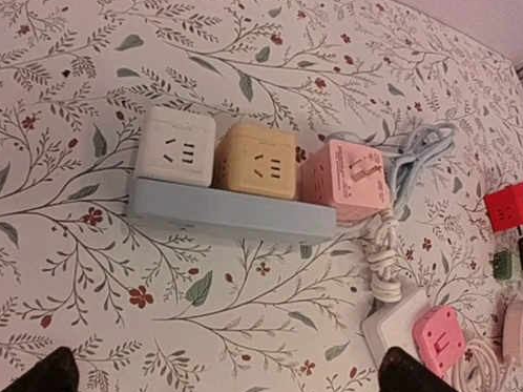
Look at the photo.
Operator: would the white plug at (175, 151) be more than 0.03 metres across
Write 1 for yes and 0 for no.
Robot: 1
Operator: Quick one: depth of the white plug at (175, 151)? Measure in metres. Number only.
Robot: 0.258
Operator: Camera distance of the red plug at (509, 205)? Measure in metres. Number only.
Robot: 0.408
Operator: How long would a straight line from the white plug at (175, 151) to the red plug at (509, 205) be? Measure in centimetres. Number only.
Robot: 47.4
